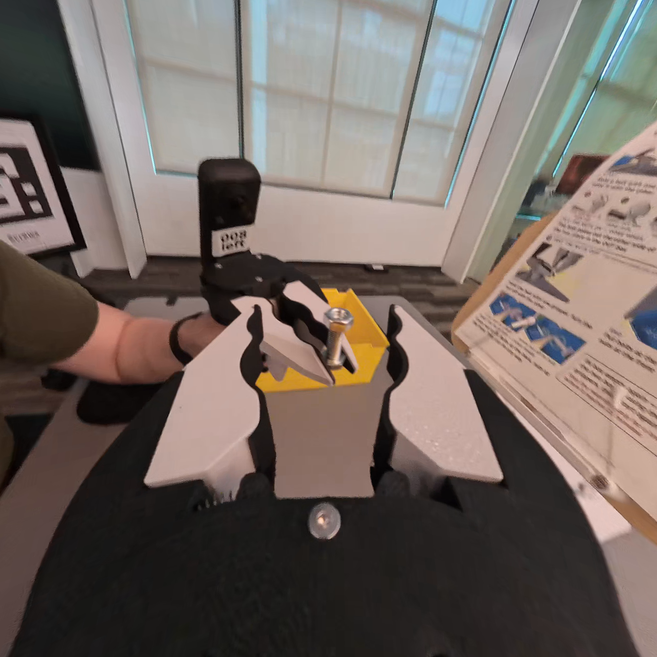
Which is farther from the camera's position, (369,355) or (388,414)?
(369,355)

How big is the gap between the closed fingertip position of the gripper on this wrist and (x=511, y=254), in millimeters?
385

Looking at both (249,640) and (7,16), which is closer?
(249,640)

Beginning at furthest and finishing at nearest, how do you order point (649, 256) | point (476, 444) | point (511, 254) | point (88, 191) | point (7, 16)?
1. point (88, 191)
2. point (7, 16)
3. point (511, 254)
4. point (649, 256)
5. point (476, 444)

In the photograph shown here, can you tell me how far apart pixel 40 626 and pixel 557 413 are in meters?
0.401

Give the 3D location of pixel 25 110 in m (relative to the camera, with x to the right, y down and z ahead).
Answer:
(-0.644, -0.464, 0.587)

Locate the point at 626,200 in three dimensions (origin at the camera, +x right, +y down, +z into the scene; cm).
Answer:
(33.4, -14.4, 30.9)

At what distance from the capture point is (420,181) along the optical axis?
9.904ft

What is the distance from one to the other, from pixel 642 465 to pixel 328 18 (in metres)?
3.176

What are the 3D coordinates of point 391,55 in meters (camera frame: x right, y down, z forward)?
(0.547, -2.354, 2.375)

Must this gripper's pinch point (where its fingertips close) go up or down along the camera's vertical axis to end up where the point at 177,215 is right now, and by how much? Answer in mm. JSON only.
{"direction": "up", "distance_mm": 1011}

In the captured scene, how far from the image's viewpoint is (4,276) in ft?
0.922

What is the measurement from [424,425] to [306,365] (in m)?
0.118

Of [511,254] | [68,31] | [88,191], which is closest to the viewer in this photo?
[511,254]

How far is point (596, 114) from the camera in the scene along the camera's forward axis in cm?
314.8

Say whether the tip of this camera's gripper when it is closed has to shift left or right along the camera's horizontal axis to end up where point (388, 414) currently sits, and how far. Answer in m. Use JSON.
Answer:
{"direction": "right", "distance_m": 0.018}

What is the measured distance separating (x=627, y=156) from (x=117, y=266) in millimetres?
3028

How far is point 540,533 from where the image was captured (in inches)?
2.04

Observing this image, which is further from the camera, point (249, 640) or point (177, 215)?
point (177, 215)

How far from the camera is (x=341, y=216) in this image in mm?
2931

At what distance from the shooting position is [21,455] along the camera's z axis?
375mm

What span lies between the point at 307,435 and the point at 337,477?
0.249 feet

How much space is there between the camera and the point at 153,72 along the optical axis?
2032 mm

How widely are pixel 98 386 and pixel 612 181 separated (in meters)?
0.739

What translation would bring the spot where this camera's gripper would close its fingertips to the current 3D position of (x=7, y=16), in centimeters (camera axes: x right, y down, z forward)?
(-95.5, -91.4, 66.8)

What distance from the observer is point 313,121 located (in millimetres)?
2475

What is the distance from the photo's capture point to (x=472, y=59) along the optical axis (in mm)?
2546
